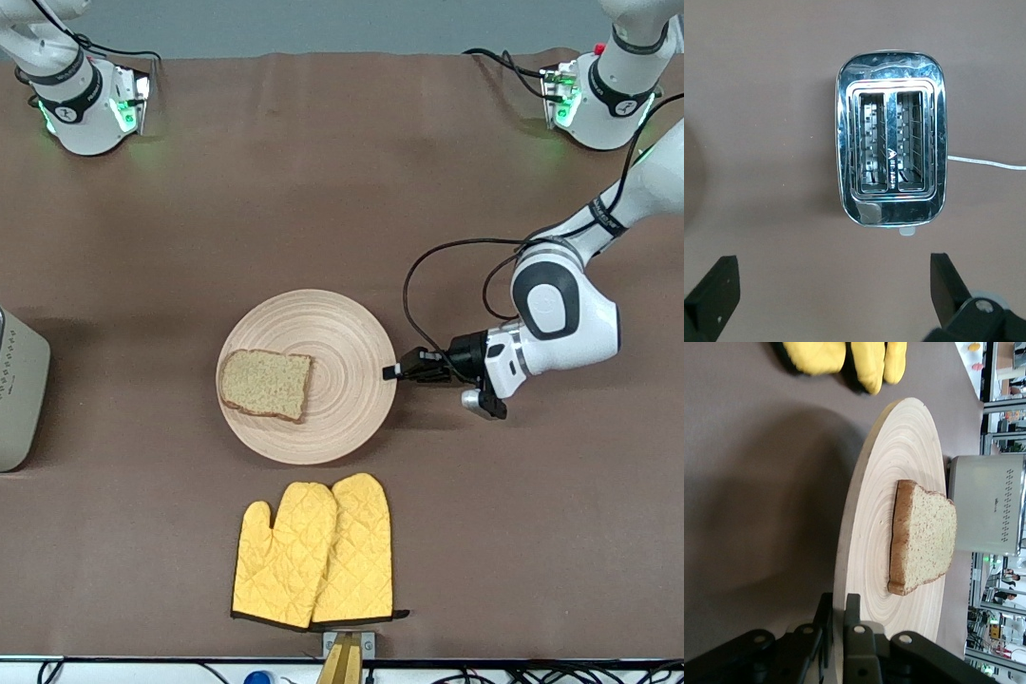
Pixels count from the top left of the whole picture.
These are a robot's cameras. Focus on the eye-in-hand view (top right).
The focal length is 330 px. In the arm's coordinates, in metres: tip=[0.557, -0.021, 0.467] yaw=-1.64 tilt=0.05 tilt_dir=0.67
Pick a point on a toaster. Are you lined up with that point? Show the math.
Toaster: pixel (892, 141)
Going straight down, the gripper lands at: (854, 167)
Offset right in the picture ≈ 0.053 m
Offset up in the picture ≈ 0.036 m
Picture right, in the arm's axes = (cos(yaw), sin(yaw)) = (cos(-1.64), sin(-1.64)) = (-0.069, -0.998)
Picture up, in the arm's axes = (-sin(yaw), cos(yaw)) = (0.998, -0.069)
Move = offset right × picture right + offset up × picture up = 0.053 × (-0.069, -0.998) + 0.036 × (0.998, -0.069) = (0.032, -0.055) m
New position = tip + move = (0.557, -0.021) + (0.032, -0.055) = (0.589, -0.076) m
Distance to move = √(0.032² + (-0.055)²) = 0.064 m
Lined up (within 0.02 m)? 0.064 ≥ 0.02, so no
